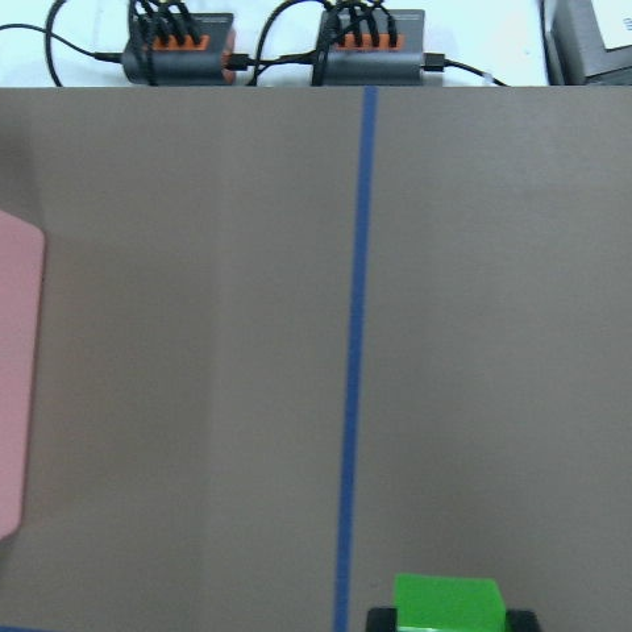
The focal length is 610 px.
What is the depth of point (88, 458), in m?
0.434
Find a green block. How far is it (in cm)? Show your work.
Location: (433, 605)
Edge pixels: (395, 603), (503, 603)
Size in pixels = 503 - 395 = 108 px
Actual size ≈ 2.8 cm
Distance = focal length · actual size / size in pixels = 610 · 2.8 / 108 = 15.8 cm
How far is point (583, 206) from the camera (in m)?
0.415
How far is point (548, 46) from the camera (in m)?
0.528
